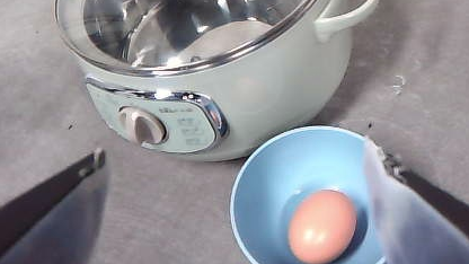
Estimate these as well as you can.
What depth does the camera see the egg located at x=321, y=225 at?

35.4 cm

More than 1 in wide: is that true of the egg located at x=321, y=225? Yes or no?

Yes

